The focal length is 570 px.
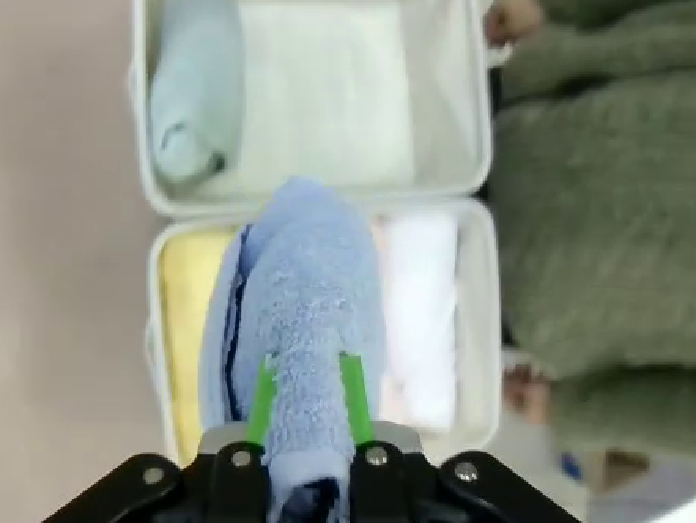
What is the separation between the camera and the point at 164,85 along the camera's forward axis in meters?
0.383

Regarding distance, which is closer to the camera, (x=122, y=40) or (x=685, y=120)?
(x=685, y=120)

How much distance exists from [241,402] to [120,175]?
1.386 ft

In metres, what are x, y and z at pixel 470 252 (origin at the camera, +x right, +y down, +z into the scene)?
(0.109, -0.007, 0.503)

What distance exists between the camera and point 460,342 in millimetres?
531

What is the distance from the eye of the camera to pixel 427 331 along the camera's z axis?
53.5 centimetres

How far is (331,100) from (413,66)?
9.0 centimetres

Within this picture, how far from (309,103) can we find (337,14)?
9.9cm

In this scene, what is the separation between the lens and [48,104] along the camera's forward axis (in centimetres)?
48.3

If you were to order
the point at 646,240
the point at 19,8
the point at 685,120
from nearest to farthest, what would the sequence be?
the point at 685,120, the point at 646,240, the point at 19,8

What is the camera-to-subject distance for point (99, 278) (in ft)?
1.688

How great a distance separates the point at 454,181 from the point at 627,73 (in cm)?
17.9

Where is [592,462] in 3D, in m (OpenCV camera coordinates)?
(0.774, 0.627, 1.605)

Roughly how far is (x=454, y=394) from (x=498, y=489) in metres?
0.454

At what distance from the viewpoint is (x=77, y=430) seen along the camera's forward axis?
0.521 meters

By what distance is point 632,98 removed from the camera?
39.8 centimetres

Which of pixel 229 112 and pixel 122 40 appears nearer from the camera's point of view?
pixel 229 112

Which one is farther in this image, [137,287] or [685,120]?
[137,287]

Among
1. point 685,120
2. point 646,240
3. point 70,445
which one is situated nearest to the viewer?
point 685,120

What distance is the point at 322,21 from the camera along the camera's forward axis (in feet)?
1.782

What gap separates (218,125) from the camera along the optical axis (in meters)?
0.408

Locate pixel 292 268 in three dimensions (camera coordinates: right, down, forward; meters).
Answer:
(-0.017, 0.002, 0.169)
